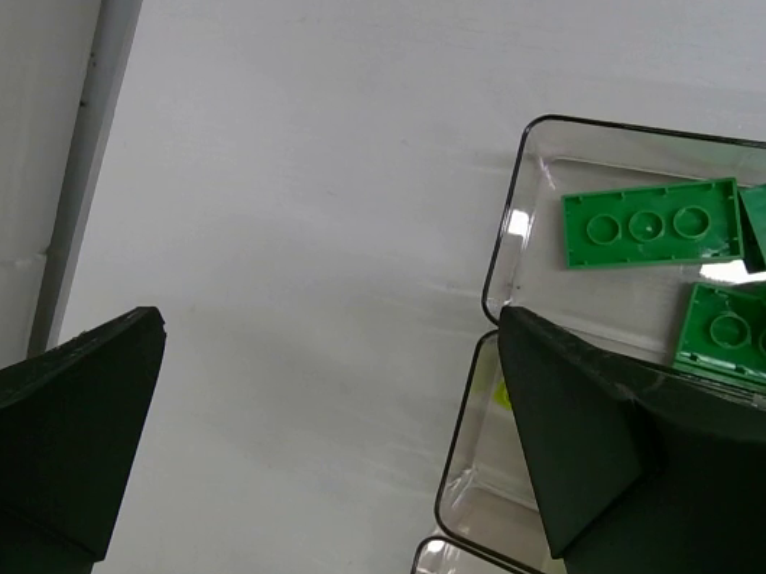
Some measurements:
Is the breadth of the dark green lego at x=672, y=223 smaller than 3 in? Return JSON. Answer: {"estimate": true}
